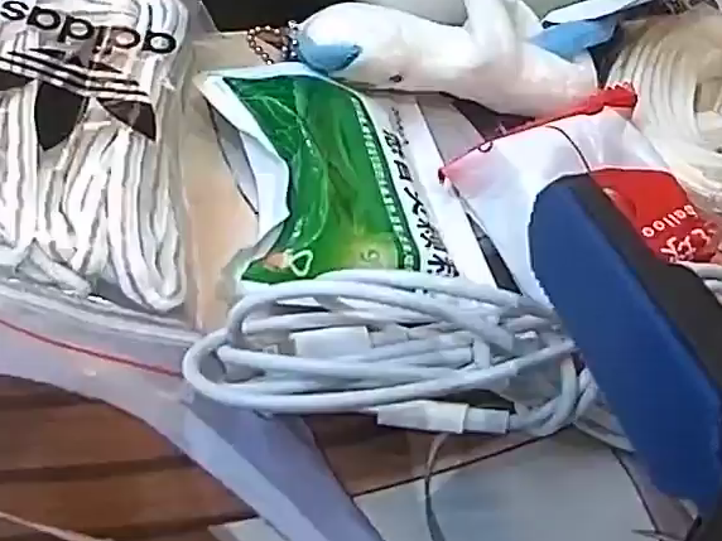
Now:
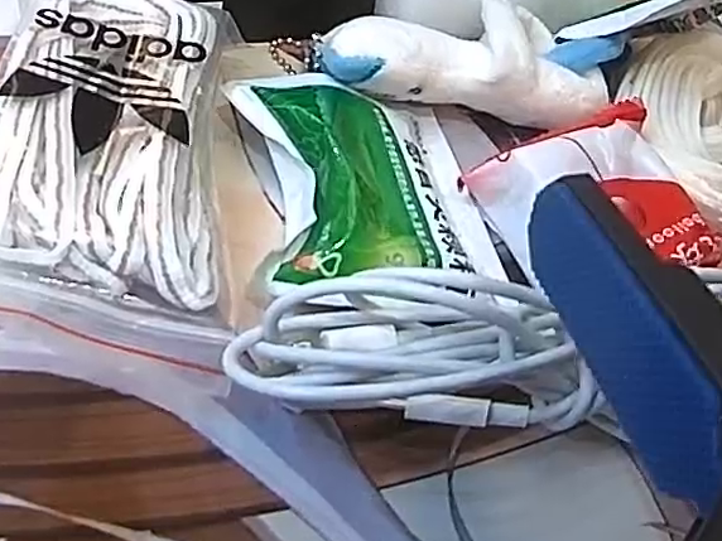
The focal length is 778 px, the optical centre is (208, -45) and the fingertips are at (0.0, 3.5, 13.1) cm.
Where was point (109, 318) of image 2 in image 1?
[71, 320]
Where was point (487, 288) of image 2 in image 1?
[460, 291]
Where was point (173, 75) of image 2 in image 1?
[142, 66]
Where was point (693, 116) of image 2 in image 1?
[687, 102]
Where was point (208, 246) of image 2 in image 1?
[176, 244]
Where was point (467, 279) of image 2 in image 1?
[441, 280]
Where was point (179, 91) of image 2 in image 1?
[148, 83]
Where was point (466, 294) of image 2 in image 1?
[439, 298]
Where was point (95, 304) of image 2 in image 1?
[57, 306]
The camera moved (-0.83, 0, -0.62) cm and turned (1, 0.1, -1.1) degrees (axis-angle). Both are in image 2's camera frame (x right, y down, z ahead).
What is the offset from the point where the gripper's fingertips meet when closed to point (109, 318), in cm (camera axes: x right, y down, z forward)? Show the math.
In image 1: (71, 320)
Lens distortion: significant, but it mostly cancels in the depth
With the camera's turn undone = (71, 320) rotated by (-1, -0.1, 1.1) degrees = (61, 334)
Disparity in x = 61 - 109 = -48 px
Pixels from centre = 61 - 208 = -147 px
Depth = (focal length * move right - pixels from centre * move ahead) / disparity = (778 * (-0.83) - (-147) * (-0.62)) / (-48) = (-645.74 - 91.14) / (-48) = -736.88 / (-48) = 15.4 cm
Right of the camera ≈ -2.2 cm
Down from the camera ≈ 7.8 cm
From the fingertips = (right, down, depth) - fingertips = (-2.2, 7.8, 15.4) - (0.0, 3.5, 13.1) = (-2.2, 4.3, 2.3) cm
Between the fingers? no
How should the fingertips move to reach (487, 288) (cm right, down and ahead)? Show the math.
In image 1: (460, 291)
Lens distortion: too large to triangulate
Estimated depth ≈ 13.7 cm
Right of the camera ≈ 5.5 cm
Down from the camera ≈ 6.6 cm
From the fingertips = (right, down, depth) - fingertips = (5.5, 6.6, 13.7) - (0.0, 3.5, 13.1) = (5.5, 3.1, 0.6) cm
Between the fingers? no
